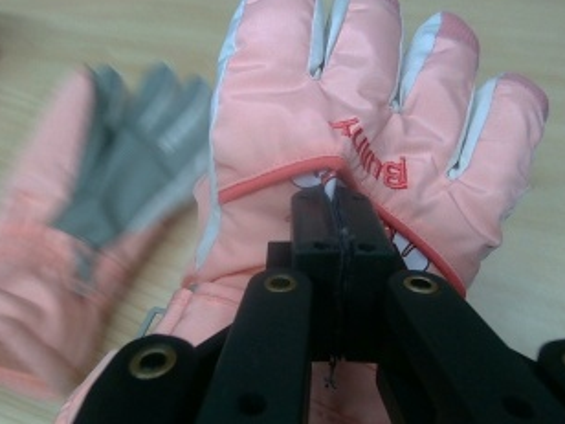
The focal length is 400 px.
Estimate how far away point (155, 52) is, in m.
0.351
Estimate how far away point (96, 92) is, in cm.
23.8
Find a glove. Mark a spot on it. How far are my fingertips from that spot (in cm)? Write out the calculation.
Where the fingertips would meet: pixel (318, 226), depth ≈ 11.2 cm
Glove: pixel (8, 314), depth ≈ 16.6 cm
Forward = object depth - fingertip depth = 16.6 - 11.2 = 5.4 cm
Right of the fingertips ≈ -12.6 cm
Down from the fingertips ≈ 4.0 cm
Straight-line distance = sqrt(forward^2 + right^2 + down^2) = sqrt(5.4^2 + (-12.6)^2 + 4.0^2) = 14.3 cm
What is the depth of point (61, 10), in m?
0.417
